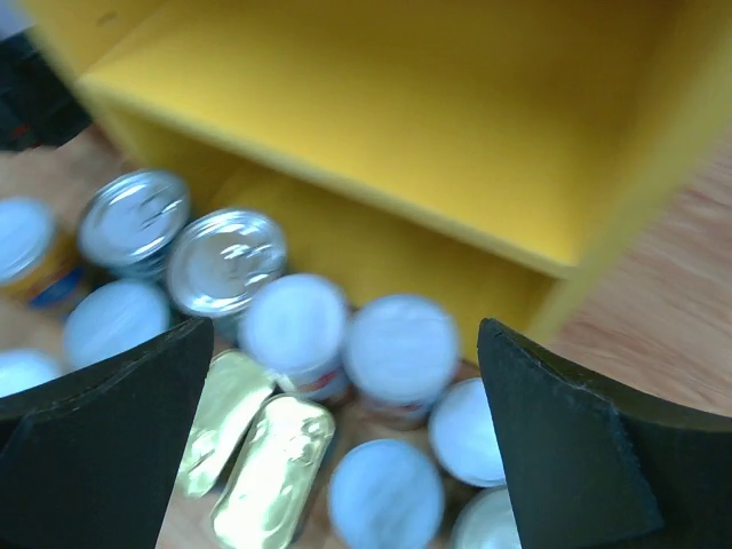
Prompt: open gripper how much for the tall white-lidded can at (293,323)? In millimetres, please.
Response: Somewhere near 64 millimetres.

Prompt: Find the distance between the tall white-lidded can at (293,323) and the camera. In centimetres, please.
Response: Maybe 27.3 centimetres.

